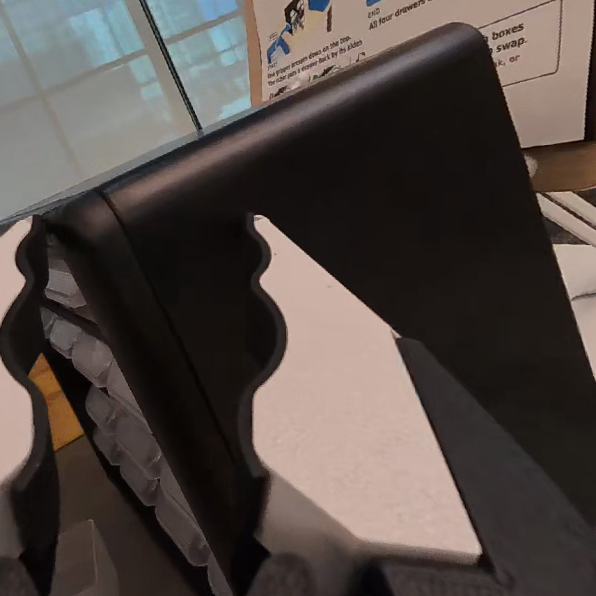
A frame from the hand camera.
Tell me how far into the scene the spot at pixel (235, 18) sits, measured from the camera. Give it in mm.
3347
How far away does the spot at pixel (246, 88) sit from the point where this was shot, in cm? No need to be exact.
343
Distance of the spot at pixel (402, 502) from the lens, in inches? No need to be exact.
3
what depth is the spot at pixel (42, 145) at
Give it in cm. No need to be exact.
278
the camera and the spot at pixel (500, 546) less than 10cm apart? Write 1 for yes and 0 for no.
1
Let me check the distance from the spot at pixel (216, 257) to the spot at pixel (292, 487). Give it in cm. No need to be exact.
9
